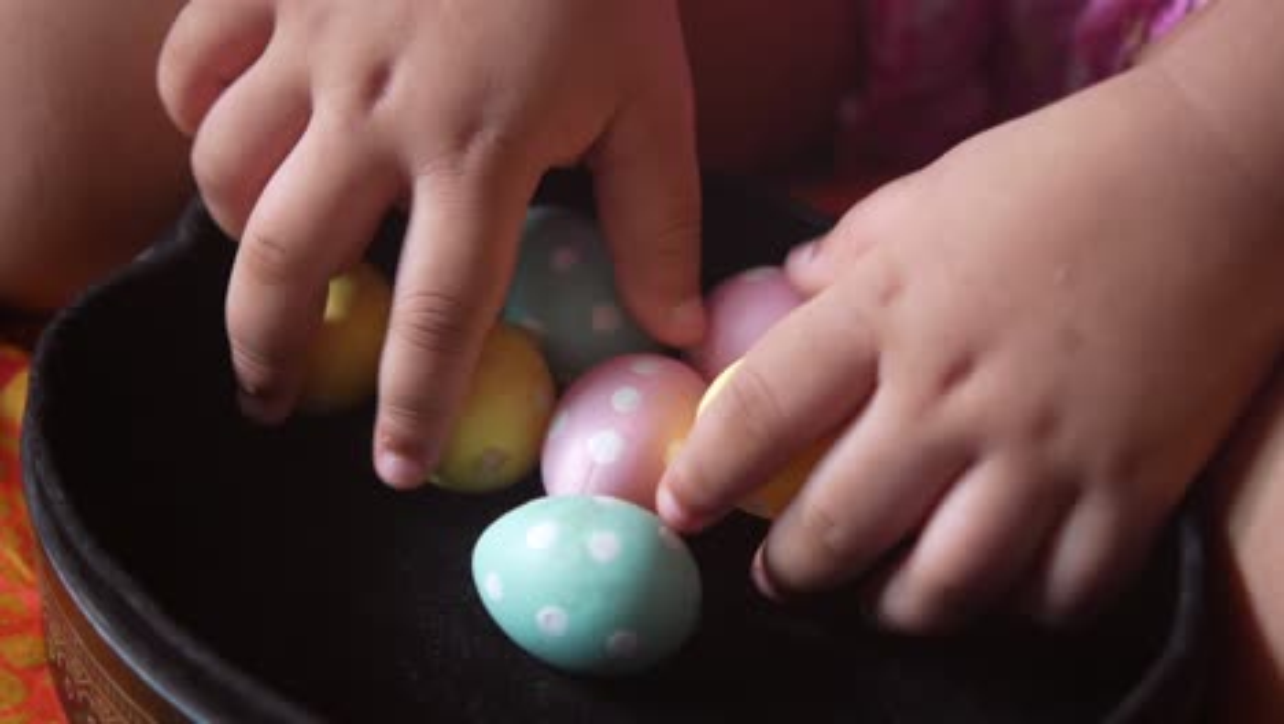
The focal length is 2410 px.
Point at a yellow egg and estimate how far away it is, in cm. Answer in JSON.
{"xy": [500, 418], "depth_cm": 35.4}
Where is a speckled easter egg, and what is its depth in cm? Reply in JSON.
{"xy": [588, 582], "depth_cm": 32.2}
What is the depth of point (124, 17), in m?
0.413
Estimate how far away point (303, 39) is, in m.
0.348
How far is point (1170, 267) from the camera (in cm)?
33.2
